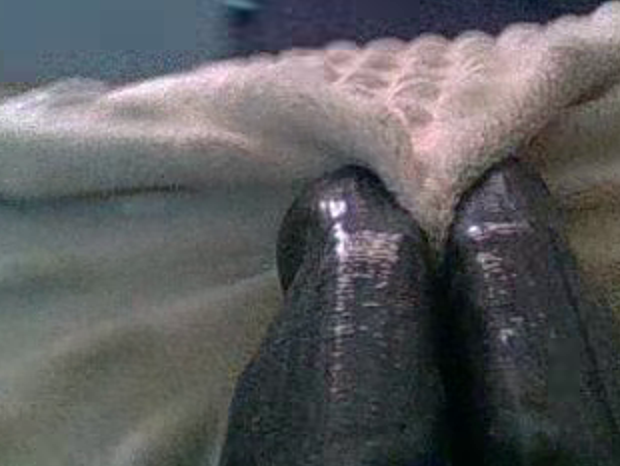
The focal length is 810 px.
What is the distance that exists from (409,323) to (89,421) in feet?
0.149

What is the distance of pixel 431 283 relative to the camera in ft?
0.246

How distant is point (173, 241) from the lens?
11.3 centimetres

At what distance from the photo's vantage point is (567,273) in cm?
7.4

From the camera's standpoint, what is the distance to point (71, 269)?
112 millimetres

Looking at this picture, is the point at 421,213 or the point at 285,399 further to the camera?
the point at 421,213

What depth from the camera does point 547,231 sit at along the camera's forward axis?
3.08 inches

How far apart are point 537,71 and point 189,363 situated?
0.066 metres

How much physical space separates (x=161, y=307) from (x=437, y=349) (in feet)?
0.162

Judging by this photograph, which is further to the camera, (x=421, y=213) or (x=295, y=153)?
(x=295, y=153)

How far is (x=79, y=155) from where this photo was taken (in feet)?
0.378

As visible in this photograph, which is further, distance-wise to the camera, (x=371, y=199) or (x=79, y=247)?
(x=79, y=247)

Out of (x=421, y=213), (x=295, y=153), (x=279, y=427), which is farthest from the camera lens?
(x=295, y=153)

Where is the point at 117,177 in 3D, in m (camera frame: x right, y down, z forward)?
(-0.027, -0.008, 0.115)

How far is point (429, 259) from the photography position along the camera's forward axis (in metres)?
0.078

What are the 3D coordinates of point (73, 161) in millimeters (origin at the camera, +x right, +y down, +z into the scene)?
(-33, -10, 115)

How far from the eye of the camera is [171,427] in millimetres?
95

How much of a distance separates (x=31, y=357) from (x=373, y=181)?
4.6 centimetres

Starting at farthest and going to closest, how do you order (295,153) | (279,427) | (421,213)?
1. (295,153)
2. (421,213)
3. (279,427)

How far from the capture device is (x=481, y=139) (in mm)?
101

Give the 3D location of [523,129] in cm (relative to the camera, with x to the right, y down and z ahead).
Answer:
(2.9, -1.4, 10.8)

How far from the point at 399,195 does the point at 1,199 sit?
0.198 feet
